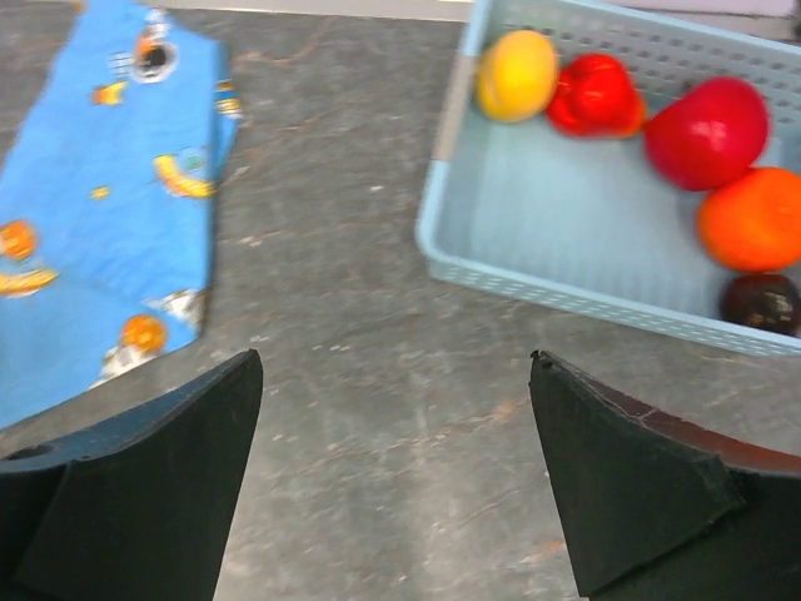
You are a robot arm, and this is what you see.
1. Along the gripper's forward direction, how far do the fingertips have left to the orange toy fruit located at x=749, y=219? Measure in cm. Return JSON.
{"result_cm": 17.8}
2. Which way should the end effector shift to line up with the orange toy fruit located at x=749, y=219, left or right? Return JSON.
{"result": "right"}
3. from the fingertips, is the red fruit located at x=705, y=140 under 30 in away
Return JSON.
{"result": true}
